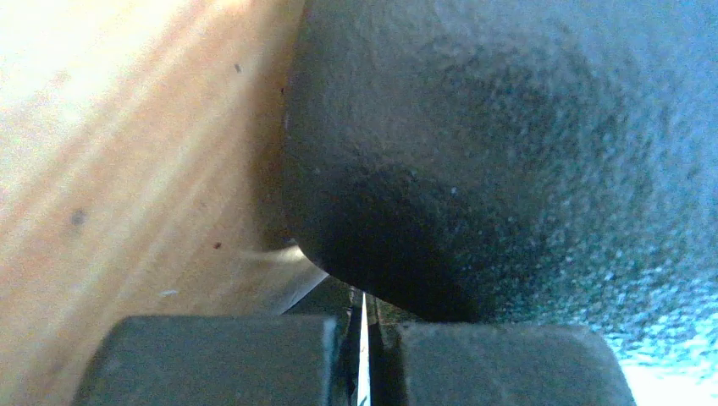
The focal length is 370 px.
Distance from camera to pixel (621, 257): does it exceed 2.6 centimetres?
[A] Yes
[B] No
[A] Yes
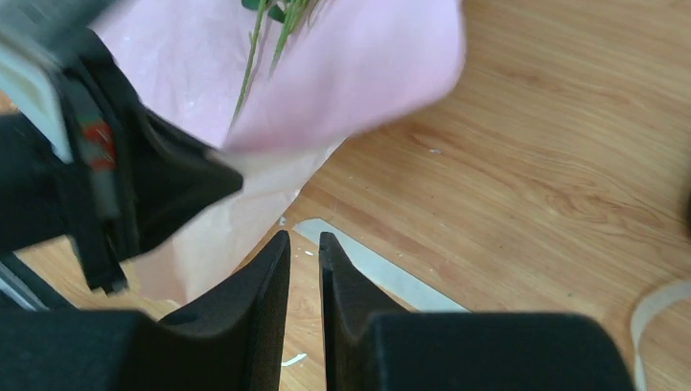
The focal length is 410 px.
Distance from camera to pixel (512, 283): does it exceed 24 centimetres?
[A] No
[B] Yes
[B] Yes
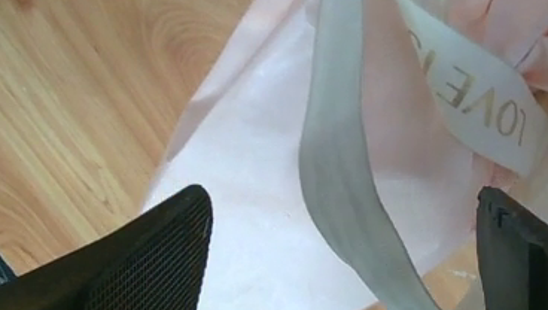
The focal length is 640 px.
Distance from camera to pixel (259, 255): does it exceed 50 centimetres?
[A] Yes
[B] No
[B] No
